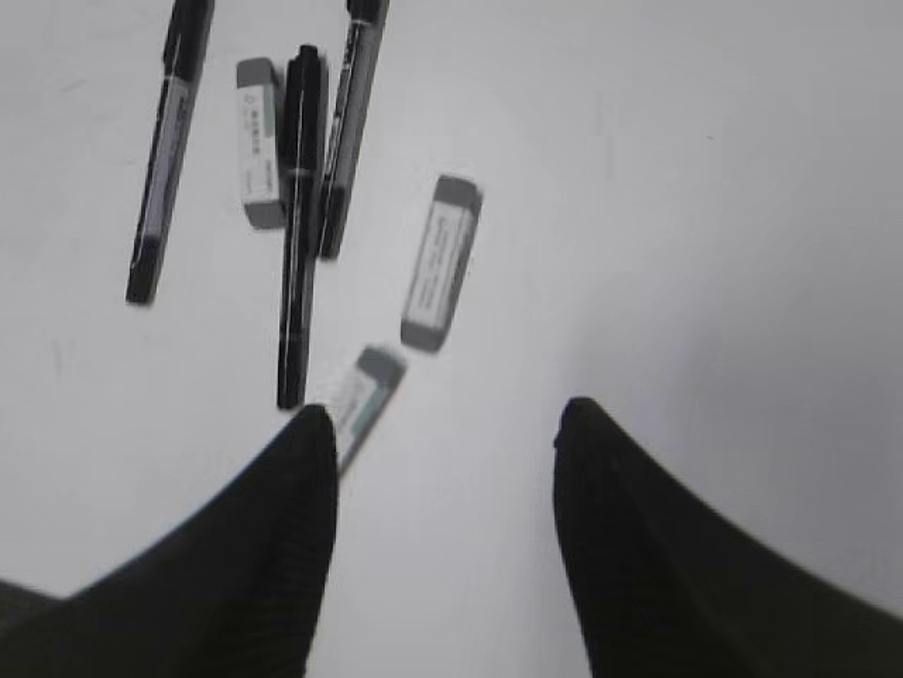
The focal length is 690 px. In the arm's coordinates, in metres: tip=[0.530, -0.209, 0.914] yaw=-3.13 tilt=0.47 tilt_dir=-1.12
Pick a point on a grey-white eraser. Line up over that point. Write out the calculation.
Grey-white eraser: at (258, 85)
Where the gripper would land: (516, 381)
Offset right in the picture ≈ -0.096 m
Offset up in the picture ≈ 0.110 m
Picture right, in the arm's axes = (cos(yaw), sin(yaw)) = (cos(-3.13), sin(-3.13)) = (-1.000, -0.012)
Picture up, in the arm's axes = (-sin(yaw), cos(yaw)) = (0.012, -1.000)
Move = offset right × picture right + offset up × picture up = -0.096 × (-1.000, -0.012) + 0.110 × (0.012, -1.000) = (0.097, -0.109) m
Target = tip + move = (0.530, -0.209) + (0.097, -0.109) = (0.627, -0.318) m
Length of the move = √(0.097² + (-0.109)²) = 0.146 m
Already lined up (within 0.02 m)? 0.146 ≥ 0.02, so no
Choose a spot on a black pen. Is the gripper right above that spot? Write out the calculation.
Black pen: at (186, 38)
Where the gripper would land: (516, 381)
Offset right in the picture ≈ -0.127 m
Offset up in the picture ≈ 0.130 m
Picture right, in the arm's axes = (cos(yaw), sin(yaw)) = (cos(-3.13), sin(-3.13)) = (-1.000, -0.012)
Picture up, in the arm's axes = (-sin(yaw), cos(yaw)) = (0.012, -1.000)
Move = offset right × picture right + offset up × picture up = -0.127 × (-1.000, -0.012) + 0.130 × (0.012, -1.000) = (0.129, -0.128) m
Target = tip + move = (0.530, -0.209) + (0.129, -0.128) = (0.659, -0.337) m
Length of the move = √(0.129² + (-0.128)²) = 0.182 m
Lined up (within 0.02 m)? 0.182 ≥ 0.02, so no
